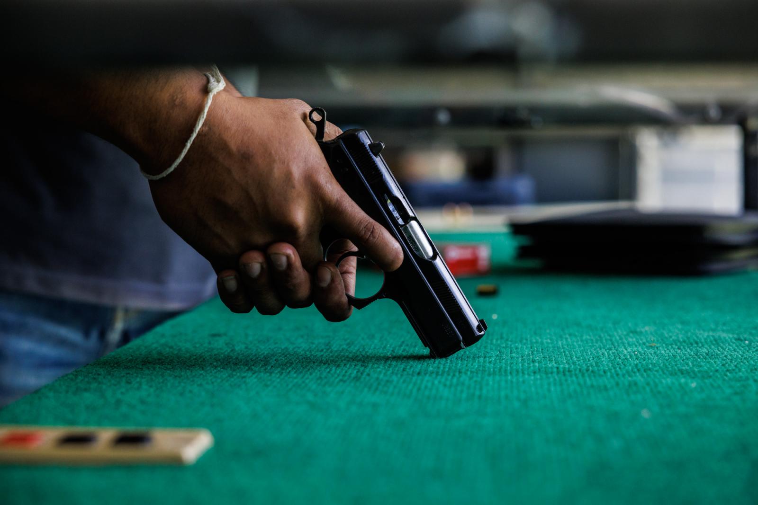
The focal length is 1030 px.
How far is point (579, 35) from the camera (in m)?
0.364
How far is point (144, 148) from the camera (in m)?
0.604
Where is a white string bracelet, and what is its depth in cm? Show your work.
Position in the image: (212, 91)
Opposite edges: (156, 180), (220, 73)
Apparent span = sqrt((220 - 156)^2 + (180 - 73)^2) = 125 px
True span: about 7.4 cm
Distance = focal length * true span / apparent span = 1030 * 7.4 / 125 = 61.0 cm
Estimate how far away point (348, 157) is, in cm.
63.8
